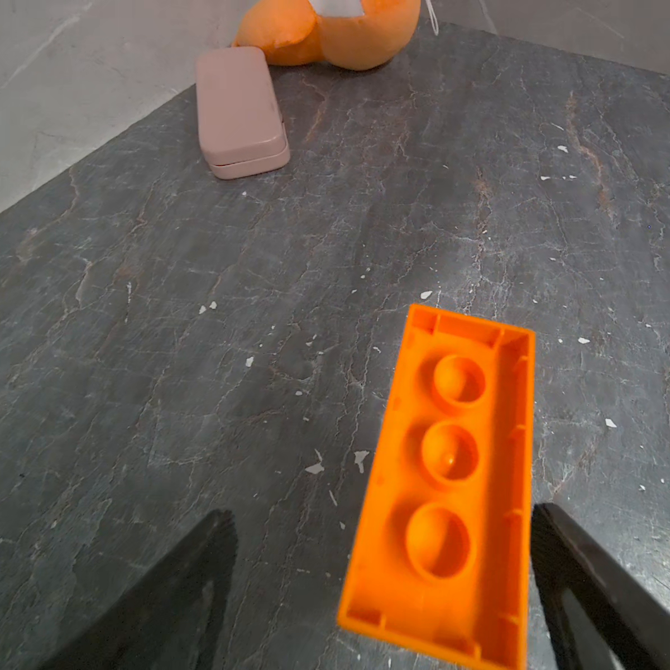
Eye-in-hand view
Input: Measure how far the orange oblong plastic brick at pixel column 435, row 582 is from the gripper's fingertips. No need to be exact.
Output: approximately 29 mm
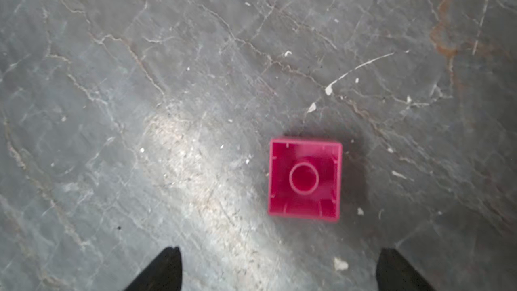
Input: Measure how far the small square magenta plastic brick at pixel column 304, row 172 is from the gripper's fingertips. No need to be exact.
Output: approximately 38 mm
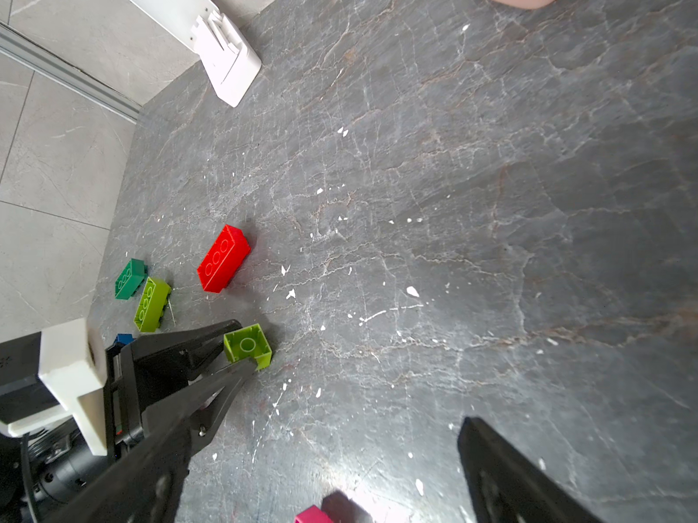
Input: Measure how far the lime square brick at pixel column 247, row 344 is from the gripper's fingertips. No need to be exact.
Output: approximately 178 mm
